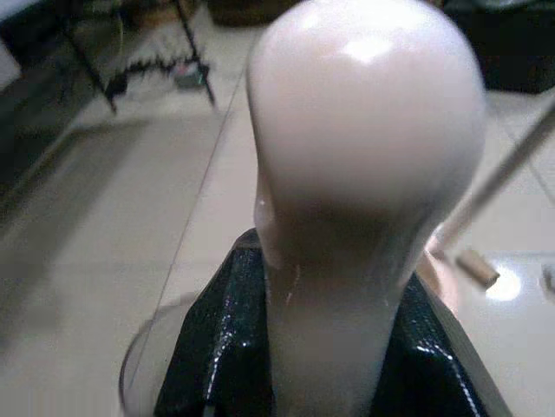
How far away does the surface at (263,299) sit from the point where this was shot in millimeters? 61
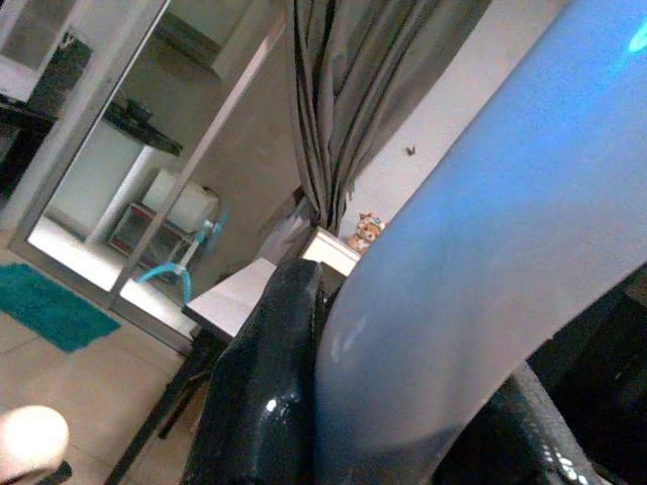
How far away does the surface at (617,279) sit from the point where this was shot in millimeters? 61
